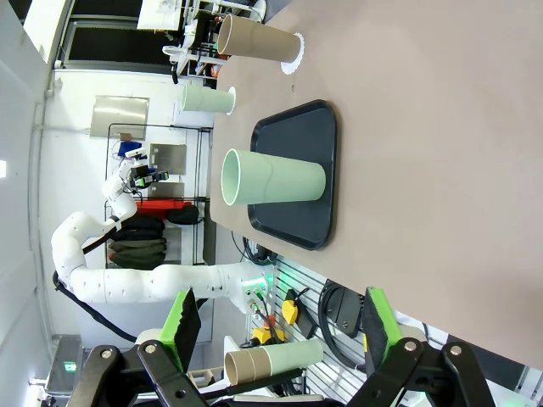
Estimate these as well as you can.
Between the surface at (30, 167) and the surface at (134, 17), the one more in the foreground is the surface at (30, 167).
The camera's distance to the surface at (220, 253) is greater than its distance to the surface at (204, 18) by 1.3 m.
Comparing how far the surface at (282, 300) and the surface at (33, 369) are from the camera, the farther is the surface at (33, 369).
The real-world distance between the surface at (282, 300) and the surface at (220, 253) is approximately 3.1 m.
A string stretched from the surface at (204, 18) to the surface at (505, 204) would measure 3.3 m.
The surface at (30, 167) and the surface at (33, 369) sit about 2.6 m from each other.
